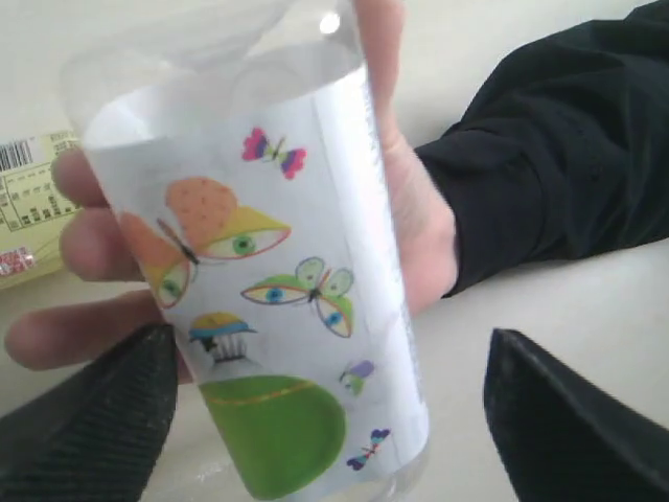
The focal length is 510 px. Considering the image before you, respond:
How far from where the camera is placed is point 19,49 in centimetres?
29.7

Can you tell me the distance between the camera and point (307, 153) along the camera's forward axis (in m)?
0.102

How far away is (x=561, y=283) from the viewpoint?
0.347m

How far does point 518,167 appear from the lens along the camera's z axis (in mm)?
243

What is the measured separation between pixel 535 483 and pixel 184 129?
93 mm

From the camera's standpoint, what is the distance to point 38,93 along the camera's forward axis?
11.53 inches

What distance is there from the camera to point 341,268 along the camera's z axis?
11.1 cm

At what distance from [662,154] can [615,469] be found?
257 mm

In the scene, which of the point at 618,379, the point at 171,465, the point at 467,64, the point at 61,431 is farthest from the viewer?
the point at 467,64

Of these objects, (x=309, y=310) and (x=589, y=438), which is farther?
(x=309, y=310)

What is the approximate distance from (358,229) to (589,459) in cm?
5.8

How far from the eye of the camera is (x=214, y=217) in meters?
0.102

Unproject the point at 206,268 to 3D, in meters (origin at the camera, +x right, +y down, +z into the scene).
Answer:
(-0.026, 0.008, 0.107)

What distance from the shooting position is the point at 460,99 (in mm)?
376

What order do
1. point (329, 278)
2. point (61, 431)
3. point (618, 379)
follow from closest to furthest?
point (61, 431) < point (329, 278) < point (618, 379)

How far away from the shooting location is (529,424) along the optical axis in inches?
3.85

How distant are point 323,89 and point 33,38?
277mm

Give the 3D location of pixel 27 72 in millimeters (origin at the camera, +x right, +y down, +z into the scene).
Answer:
(-173, -88, 294)

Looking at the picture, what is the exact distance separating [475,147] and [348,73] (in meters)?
0.149

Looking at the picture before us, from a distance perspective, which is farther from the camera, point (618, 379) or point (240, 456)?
point (618, 379)

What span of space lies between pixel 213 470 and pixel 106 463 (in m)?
0.168

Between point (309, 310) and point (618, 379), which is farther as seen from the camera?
point (618, 379)

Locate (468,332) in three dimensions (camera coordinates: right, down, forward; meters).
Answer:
(0.084, 0.064, 0.317)
